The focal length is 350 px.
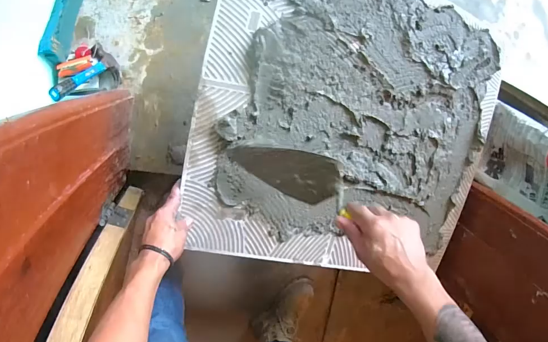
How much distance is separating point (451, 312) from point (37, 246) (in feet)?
1.607

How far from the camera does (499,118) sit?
2.328 feet

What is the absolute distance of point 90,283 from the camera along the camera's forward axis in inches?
17.99

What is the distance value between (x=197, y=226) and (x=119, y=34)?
0.537 metres

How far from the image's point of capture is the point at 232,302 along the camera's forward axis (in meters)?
1.126

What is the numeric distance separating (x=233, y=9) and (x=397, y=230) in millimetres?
409

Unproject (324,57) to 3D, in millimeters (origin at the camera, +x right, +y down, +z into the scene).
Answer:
(85, -193, 558)

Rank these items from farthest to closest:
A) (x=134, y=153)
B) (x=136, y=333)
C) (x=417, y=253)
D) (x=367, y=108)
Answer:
(x=134, y=153) → (x=367, y=108) → (x=417, y=253) → (x=136, y=333)

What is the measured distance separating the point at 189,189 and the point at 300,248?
0.782 ft

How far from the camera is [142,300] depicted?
16.10 inches

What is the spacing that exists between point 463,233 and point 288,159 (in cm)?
48.0

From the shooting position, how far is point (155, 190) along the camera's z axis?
0.953 m

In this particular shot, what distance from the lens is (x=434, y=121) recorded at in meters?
0.617

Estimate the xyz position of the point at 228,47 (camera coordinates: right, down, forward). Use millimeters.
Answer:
(-69, -201, 525)

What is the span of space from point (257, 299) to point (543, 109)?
1.053 metres

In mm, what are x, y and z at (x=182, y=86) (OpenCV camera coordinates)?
(-221, -218, 828)

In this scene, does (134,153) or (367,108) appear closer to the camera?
(367,108)

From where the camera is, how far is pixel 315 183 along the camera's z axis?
52.6cm

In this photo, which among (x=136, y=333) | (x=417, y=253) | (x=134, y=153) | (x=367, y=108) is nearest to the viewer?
(x=136, y=333)

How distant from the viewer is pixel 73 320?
36.9 cm

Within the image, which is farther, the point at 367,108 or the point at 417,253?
the point at 367,108

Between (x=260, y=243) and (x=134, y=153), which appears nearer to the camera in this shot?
(x=260, y=243)

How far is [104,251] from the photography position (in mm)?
551
